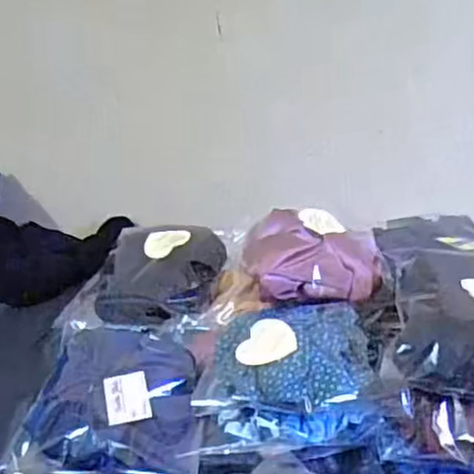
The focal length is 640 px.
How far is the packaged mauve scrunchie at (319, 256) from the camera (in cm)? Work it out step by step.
Endpoints: (241, 254), (380, 255)
Real size ≈ 11.9 cm
Size in pixels = √((380 - 241)² + (255 - 254)²) = 139 px
Depth = focal length · real size / size in pixels = 640 · 11.9 / 139 = 54.8 cm
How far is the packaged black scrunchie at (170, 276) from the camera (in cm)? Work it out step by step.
Endpoints: (101, 272), (221, 271)
Real size ≈ 11.3 cm
Size in pixels = √((221 - 101)² + (272 - 271)²) = 120 px
Depth = focal length · real size / size in pixels = 640 · 11.3 / 120 = 60.3 cm
